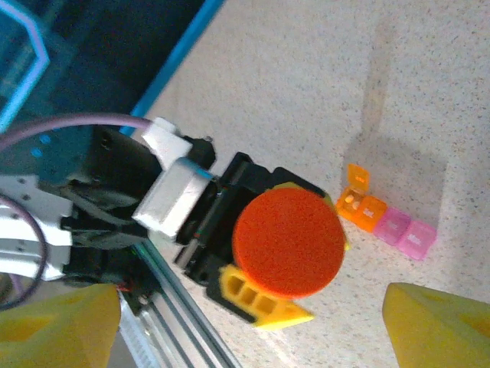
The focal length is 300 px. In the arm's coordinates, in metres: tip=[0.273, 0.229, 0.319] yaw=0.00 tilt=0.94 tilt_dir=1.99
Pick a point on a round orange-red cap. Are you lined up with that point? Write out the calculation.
Round orange-red cap: at (288, 235)
Going straight down, the gripper lands at: (295, 299)
Offset right in the image ≈ -0.001 m
Offset up in the image ≈ 0.027 m
Image right, in the arm's axes = (cos(yaw), sin(yaw)) = (cos(0.00), sin(0.00)) = (1.000, 0.000)
Image up, in the arm's axes = (-sin(yaw), cos(yaw)) = (0.000, 1.000)
Move = offset right × image right + offset up × image up = -0.001 × (1.000, 0.000) + 0.027 × (0.000, 1.000) = (-0.001, 0.027) m
Target = tip + move = (0.273, 0.229) + (-0.001, 0.027) = (0.272, 0.256) m
Length of the move = √((-0.001)² + 0.027²) = 0.027 m
Lined up (within 0.02 m)? 0.027 ≥ 0.02, so no
